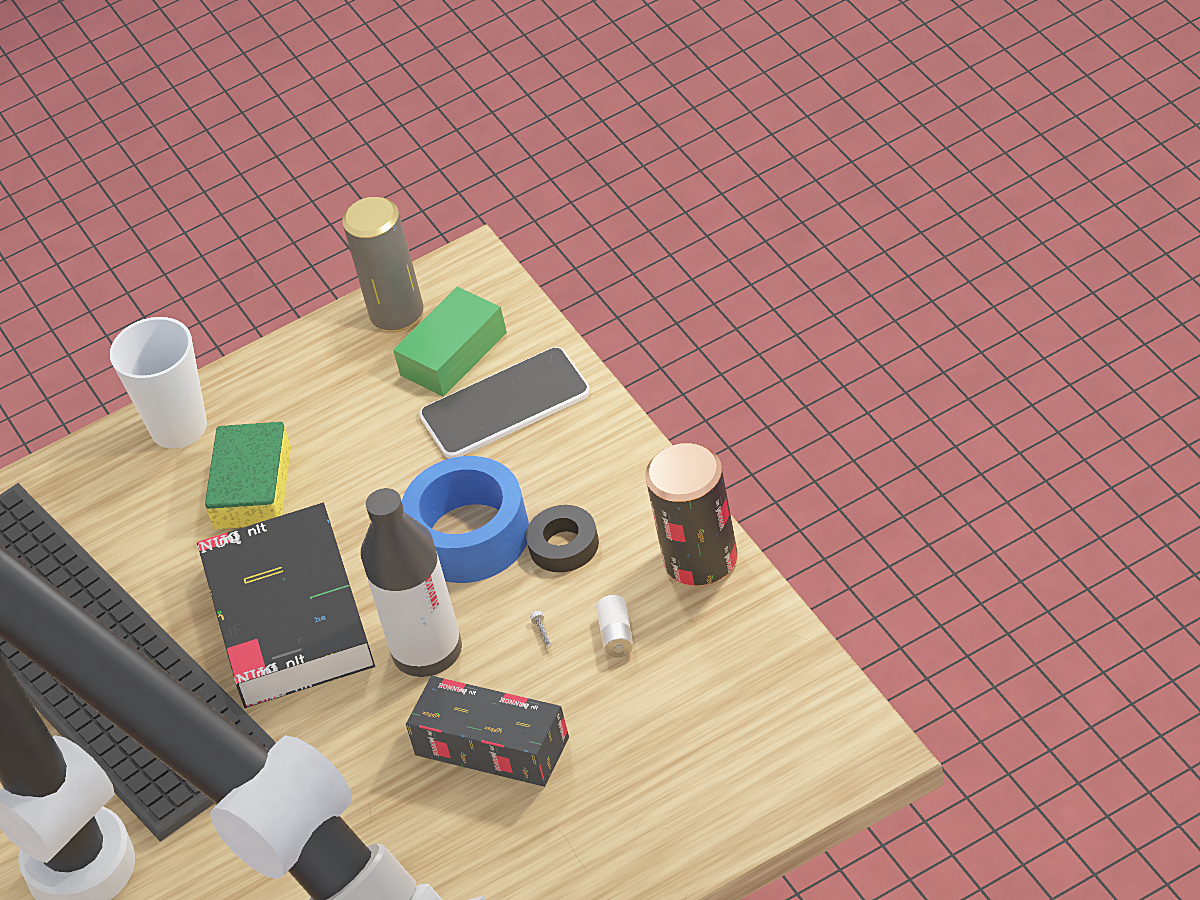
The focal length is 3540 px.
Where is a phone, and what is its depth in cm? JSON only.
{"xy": [504, 402], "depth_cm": 327.3}
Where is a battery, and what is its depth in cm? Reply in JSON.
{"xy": [614, 626], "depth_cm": 305.1}
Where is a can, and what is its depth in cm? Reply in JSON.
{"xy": [383, 263], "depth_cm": 329.7}
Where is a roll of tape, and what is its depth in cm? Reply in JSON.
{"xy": [465, 489], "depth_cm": 319.0}
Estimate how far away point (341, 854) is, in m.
2.578
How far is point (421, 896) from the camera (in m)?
2.604
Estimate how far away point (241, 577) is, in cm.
314.2
